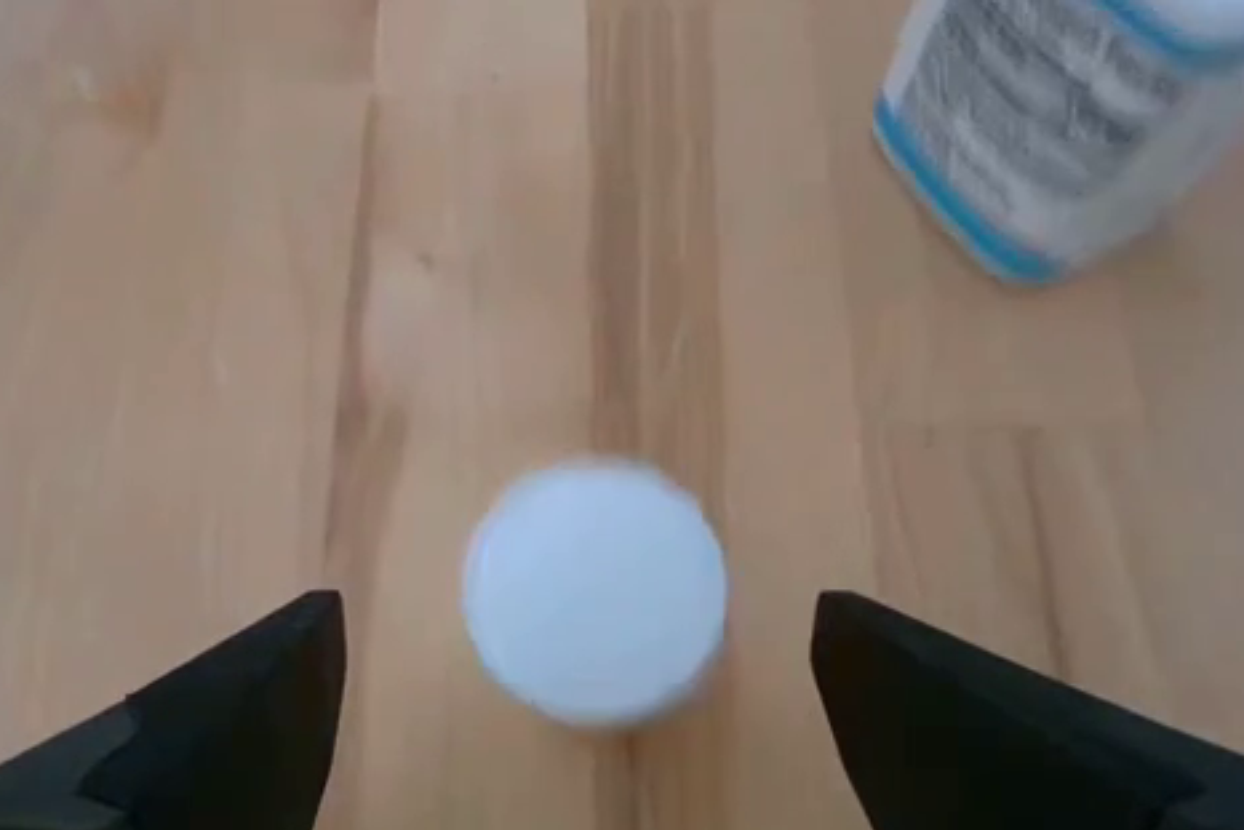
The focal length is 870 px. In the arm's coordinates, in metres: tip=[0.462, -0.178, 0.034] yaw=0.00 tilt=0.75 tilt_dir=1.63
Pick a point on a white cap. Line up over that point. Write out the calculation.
White cap: pixel (593, 588)
Where the gripper would land: (576, 642)
Offset right in the picture ~ 0.001 m
Offset up in the picture ~ -0.001 m
Picture right, in the arm's axes = (cos(yaw), sin(yaw)) = (cos(0.00), sin(0.00)) = (1.000, 0.000)
Picture up, in the arm's axes = (-sin(yaw), cos(yaw)) = (0.000, 1.000)
Move = offset right * picture right + offset up * picture up = 0.001 * (1.000, 0.000) + (-0.001) * (0.000, 1.000) = (0.001, -0.001) m
Target = tip + move = (0.462, -0.178) + (0.001, -0.001) = (0.463, -0.179) m
Length of the move = sqrt(0.001**2 + (-0.001)**2) = 0.001 m
Lined up already (within 0.02 m)? 0.001 < 0.02, so yes
